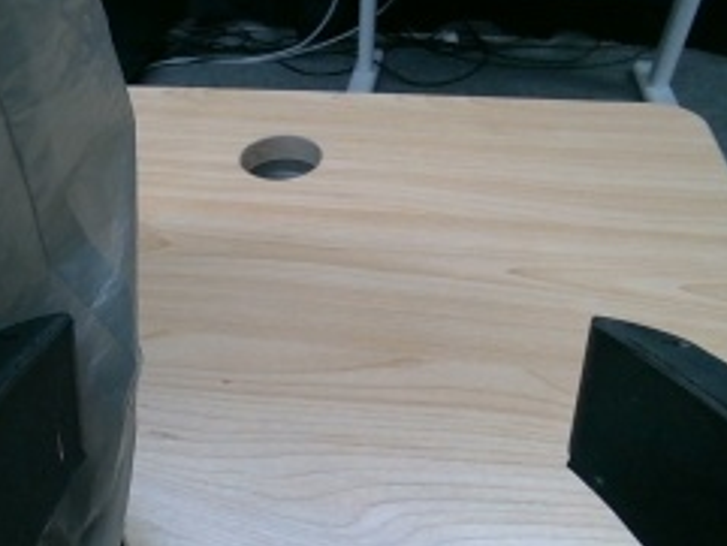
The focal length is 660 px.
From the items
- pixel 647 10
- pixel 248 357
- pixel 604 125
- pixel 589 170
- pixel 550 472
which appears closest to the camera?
pixel 550 472

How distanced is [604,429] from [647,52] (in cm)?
208.5

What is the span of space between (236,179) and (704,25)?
196.4 cm

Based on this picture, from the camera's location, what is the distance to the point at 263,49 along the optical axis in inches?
78.60

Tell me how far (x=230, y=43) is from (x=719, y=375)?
2120mm

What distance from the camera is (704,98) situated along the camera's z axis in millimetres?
1838

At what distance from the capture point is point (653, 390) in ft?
0.29

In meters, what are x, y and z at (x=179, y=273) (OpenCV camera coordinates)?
(-0.092, 0.000, 0.318)

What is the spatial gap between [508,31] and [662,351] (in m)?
2.12

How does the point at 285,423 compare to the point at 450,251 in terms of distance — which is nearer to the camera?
the point at 285,423

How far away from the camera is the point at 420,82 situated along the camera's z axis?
1.83 meters

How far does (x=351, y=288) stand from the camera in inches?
12.34

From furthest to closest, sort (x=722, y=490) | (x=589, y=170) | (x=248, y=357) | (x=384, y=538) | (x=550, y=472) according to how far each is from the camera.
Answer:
1. (x=589, y=170)
2. (x=248, y=357)
3. (x=550, y=472)
4. (x=384, y=538)
5. (x=722, y=490)

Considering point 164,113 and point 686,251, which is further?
point 164,113

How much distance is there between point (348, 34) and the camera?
1.94 meters

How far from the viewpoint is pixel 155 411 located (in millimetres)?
256

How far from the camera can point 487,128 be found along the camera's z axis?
16.66 inches

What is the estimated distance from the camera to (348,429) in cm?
25.4

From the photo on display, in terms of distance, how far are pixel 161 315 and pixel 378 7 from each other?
1.72m

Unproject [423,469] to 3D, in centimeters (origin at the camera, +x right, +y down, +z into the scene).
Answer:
(2.1, 7.2, 24.4)

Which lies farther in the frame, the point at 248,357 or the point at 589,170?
the point at 589,170

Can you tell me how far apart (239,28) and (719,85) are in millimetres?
1366

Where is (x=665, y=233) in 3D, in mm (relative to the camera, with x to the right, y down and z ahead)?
(147, -19, 350)
